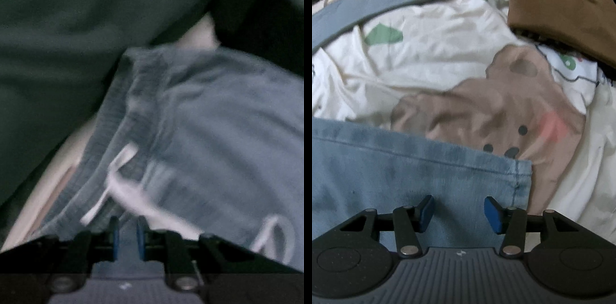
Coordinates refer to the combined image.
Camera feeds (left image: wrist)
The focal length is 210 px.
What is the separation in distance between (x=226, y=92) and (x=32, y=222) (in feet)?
0.779

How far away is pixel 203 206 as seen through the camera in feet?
0.568

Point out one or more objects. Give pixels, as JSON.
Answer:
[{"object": "white drawstring", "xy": [124, 181]}, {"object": "black garment", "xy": [278, 33]}]

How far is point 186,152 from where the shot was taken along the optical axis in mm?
190

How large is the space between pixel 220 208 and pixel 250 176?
0.041 m

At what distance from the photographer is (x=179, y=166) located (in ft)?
0.612

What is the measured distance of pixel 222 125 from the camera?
19.4cm

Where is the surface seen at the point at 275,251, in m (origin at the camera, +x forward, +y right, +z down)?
(0.155, 0.118, 0.088)

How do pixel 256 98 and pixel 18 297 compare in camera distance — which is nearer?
pixel 18 297

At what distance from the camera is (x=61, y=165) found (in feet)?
0.644

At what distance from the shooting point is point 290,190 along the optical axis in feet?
0.549

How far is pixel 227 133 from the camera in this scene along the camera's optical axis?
19.1cm

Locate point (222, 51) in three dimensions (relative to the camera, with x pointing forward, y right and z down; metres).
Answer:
(0.212, 0.083, -0.115)

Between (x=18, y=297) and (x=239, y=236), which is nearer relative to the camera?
(x=18, y=297)

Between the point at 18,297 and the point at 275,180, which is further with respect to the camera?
the point at 275,180

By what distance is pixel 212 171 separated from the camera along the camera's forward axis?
18.1 cm

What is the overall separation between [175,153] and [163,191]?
3.7 centimetres

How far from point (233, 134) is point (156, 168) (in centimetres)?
8.0
